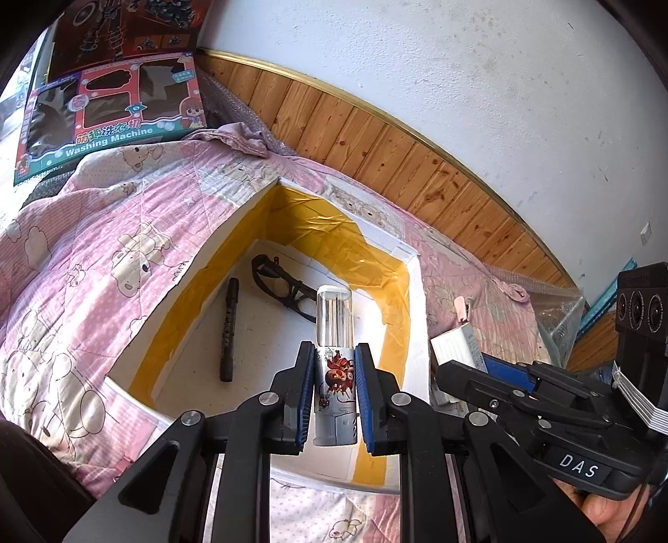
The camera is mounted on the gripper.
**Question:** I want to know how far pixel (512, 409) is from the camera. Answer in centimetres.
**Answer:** 8.7

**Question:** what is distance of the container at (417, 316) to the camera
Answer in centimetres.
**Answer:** 27.3

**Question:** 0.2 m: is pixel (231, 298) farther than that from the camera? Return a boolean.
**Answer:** true

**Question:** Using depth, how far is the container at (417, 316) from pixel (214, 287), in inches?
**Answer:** 9.3

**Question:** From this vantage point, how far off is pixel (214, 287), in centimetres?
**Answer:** 28.1

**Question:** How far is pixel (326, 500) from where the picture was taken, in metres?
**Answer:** 0.198

